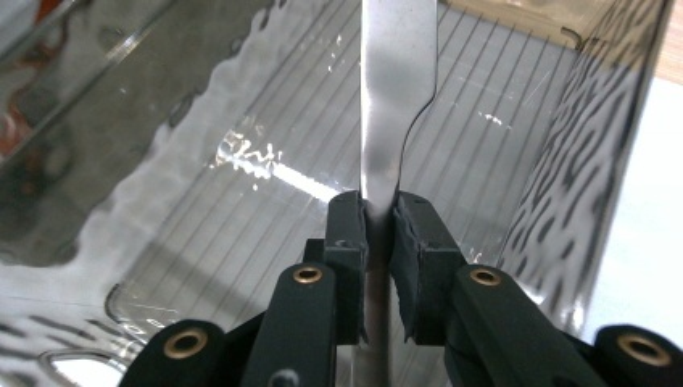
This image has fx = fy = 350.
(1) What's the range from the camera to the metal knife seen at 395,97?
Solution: 8.2 centimetres
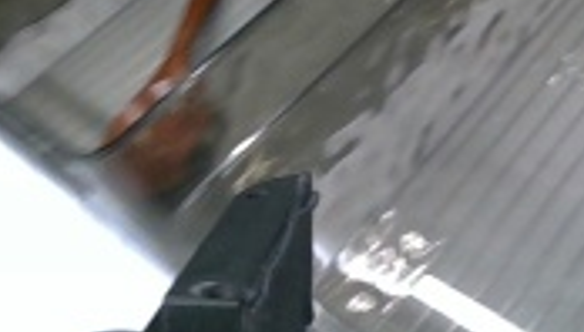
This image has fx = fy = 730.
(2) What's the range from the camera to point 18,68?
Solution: 35.3 centimetres
